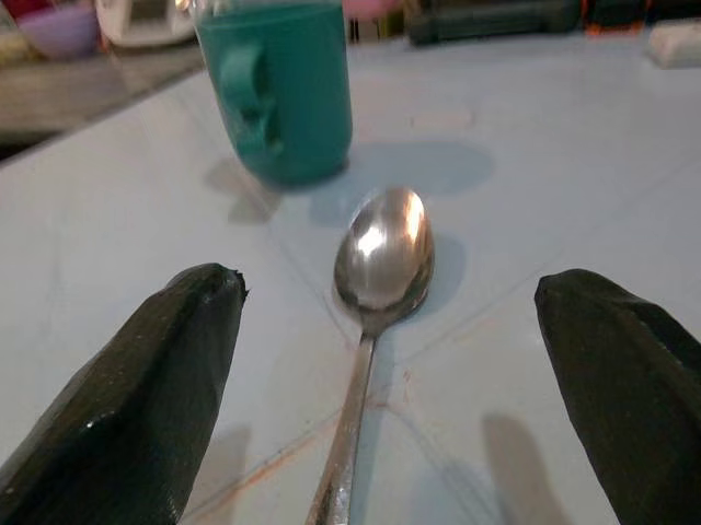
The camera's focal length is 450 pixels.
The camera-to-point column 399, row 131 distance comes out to 32.0 cm.
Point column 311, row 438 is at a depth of 13.0 cm.
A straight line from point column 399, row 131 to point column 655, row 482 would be 28.3 cm long.
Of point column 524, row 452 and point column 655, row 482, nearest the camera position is point column 655, row 482.
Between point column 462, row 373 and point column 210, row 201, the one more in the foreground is point column 462, row 373.
